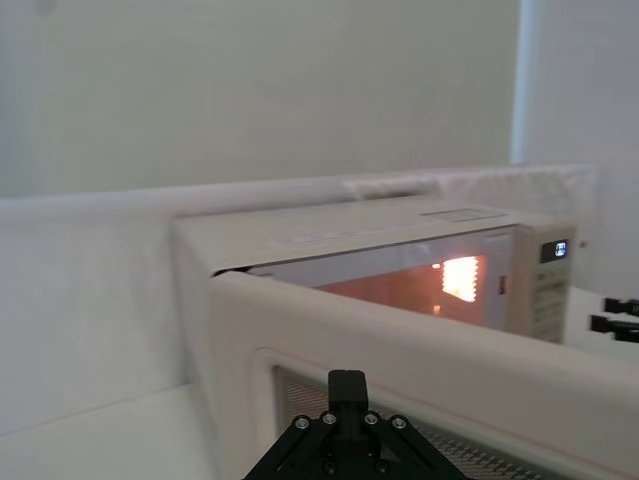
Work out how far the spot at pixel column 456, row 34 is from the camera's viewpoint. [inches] Somewhere near 34.4 in.
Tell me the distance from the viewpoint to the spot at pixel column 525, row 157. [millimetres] I'd say 1067 mm.
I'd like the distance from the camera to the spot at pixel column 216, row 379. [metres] 0.319 m.
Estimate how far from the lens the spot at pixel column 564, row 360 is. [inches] Estimated at 6.7 in.
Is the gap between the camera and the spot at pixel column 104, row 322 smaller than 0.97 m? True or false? True.
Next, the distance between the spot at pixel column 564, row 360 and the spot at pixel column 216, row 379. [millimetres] Somewhere around 249 mm.
